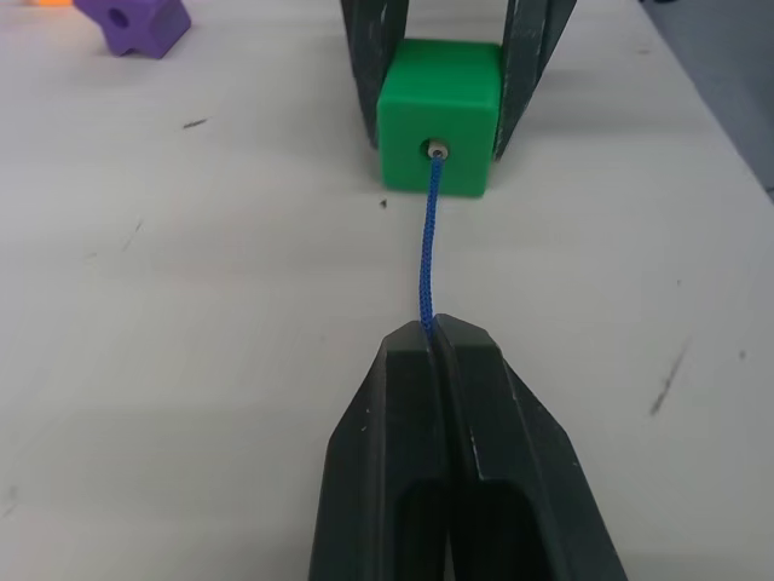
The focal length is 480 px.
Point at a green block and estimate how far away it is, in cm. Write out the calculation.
Pixel: (442, 87)
Edge pixels: (377, 110), (497, 121)
Apparent size = √((497 − 377)² + (121 − 110)²) = 121 px
Real size ≈ 2.9 cm
Depth = focal length × real size ÷ apparent size = 480 × 2.9 ÷ 121 = 11.5 cm
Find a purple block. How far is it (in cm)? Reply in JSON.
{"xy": [146, 27], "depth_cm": 17.6}
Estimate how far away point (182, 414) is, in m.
0.098
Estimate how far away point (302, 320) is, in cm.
10.8
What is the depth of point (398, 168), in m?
0.126
